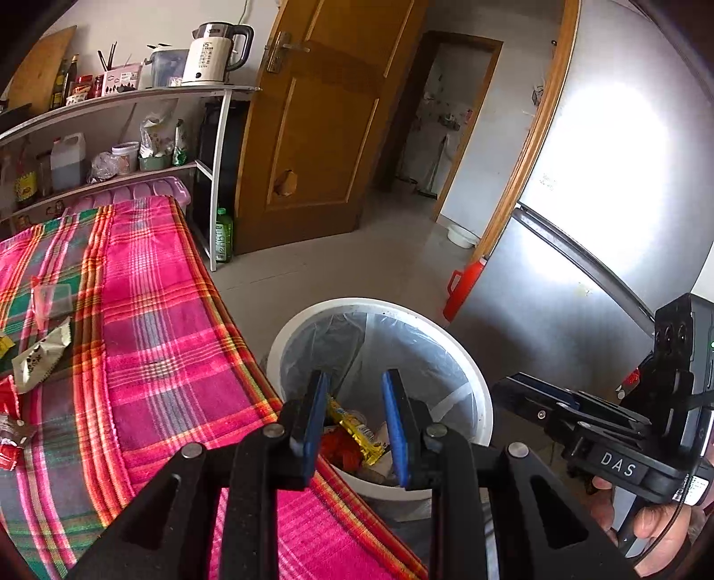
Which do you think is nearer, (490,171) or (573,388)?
(573,388)

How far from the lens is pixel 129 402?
12.2 centimetres

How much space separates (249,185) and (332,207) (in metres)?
0.510

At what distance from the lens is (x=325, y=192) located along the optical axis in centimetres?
127.4

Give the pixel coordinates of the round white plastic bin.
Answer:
[484, 402]

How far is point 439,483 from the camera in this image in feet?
0.190

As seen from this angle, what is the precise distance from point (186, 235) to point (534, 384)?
380 mm

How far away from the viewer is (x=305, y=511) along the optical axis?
4.48 inches

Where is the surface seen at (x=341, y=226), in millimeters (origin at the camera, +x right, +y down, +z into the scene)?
(-66, -455, 1517)

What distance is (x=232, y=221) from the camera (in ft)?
3.317

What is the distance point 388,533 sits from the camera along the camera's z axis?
0.375 ft

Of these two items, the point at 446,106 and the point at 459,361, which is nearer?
the point at 459,361

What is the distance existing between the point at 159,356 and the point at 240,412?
7.6 centimetres

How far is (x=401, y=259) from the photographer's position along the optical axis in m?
1.553

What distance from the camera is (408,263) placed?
5.032 feet

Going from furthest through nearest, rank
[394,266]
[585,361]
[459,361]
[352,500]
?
[394,266] → [585,361] → [459,361] → [352,500]

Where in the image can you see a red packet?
(9, 451)

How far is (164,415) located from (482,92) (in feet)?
8.777

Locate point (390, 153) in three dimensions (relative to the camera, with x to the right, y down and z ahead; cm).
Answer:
(38.4, -155.5, 245.2)

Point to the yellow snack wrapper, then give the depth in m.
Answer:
[357, 431], 0.295 m
